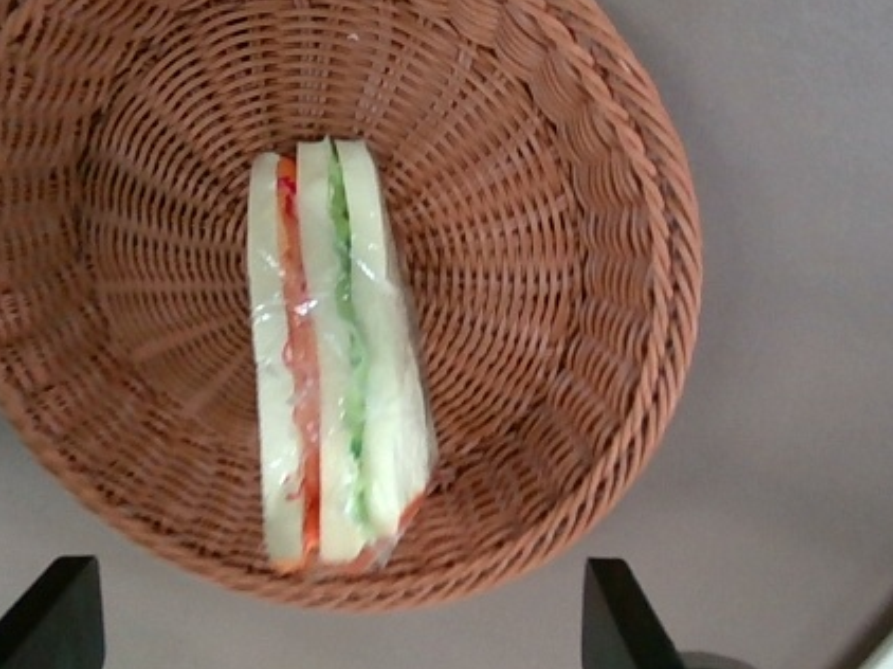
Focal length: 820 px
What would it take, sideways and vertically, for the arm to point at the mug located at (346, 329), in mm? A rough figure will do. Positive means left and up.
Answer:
mug not visible
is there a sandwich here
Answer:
yes
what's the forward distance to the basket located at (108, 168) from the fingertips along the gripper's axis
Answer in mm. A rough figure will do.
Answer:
199
